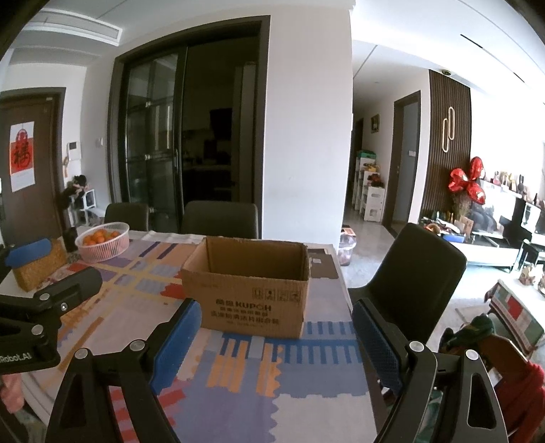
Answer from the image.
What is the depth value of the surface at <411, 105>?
97.3 in.
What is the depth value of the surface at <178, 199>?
71.4 in.
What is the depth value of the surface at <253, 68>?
56.3 in.
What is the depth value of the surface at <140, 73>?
57.5 in.
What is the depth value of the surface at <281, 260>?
19.5 in.
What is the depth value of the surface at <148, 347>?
2.7 in.
